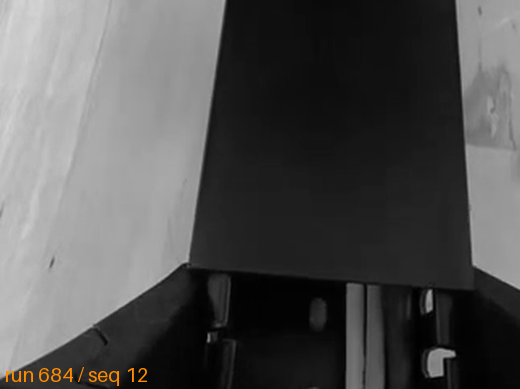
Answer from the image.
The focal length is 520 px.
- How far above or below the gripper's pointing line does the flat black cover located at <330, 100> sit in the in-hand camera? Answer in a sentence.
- The up/down offset of the flat black cover located at <330, 100> from the tool axis, in the end effector's frame, is 4.0 cm up.
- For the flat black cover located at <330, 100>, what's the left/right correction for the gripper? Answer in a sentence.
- To line the gripper up with the flat black cover located at <330, 100>, it needs to move 0.2 cm to the left.
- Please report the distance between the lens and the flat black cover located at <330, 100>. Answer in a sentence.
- Along the camera's viewing axis, the flat black cover located at <330, 100> is 10.0 cm out.
